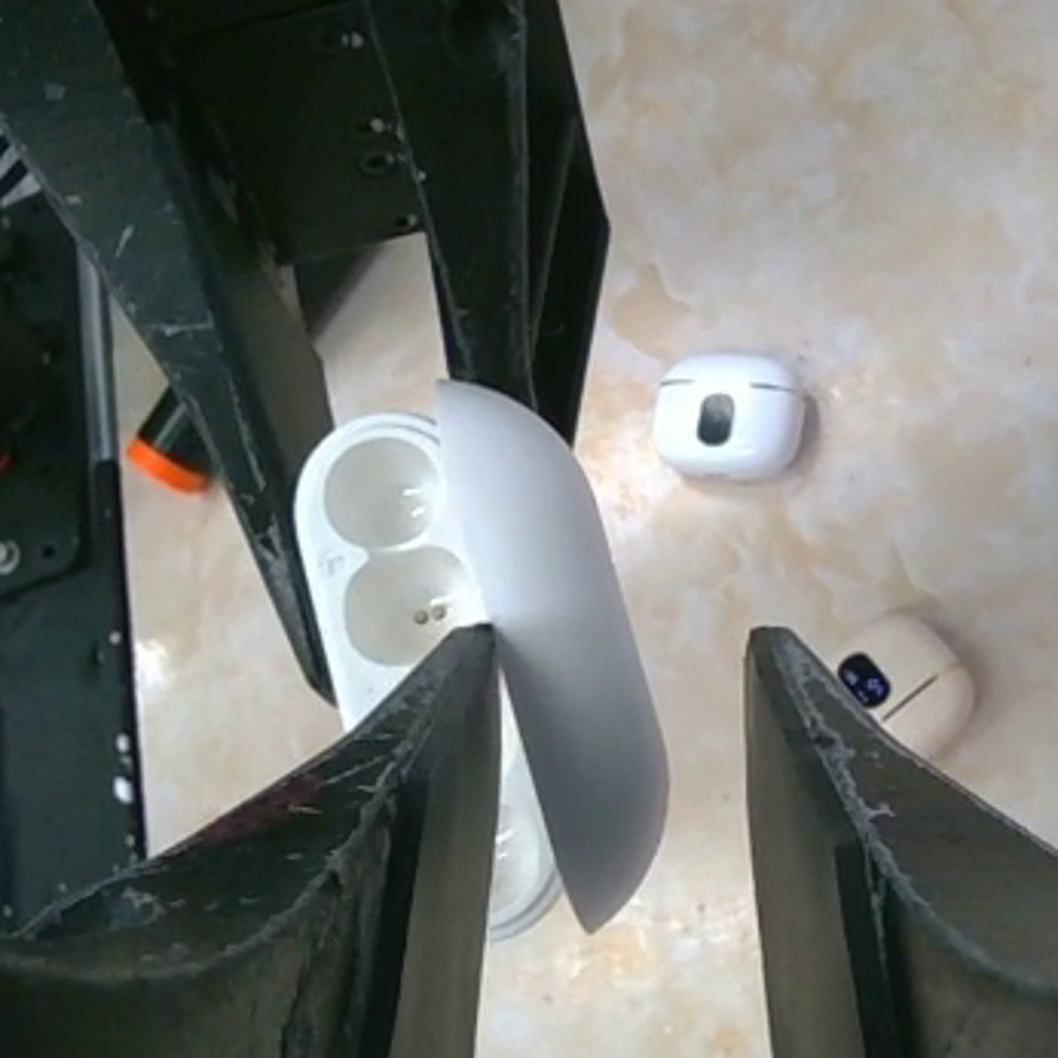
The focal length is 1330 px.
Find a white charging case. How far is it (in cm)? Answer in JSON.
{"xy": [729, 411], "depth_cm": 46.1}
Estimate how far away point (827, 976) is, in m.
0.084
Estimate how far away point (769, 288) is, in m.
0.498
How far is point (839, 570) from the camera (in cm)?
45.4
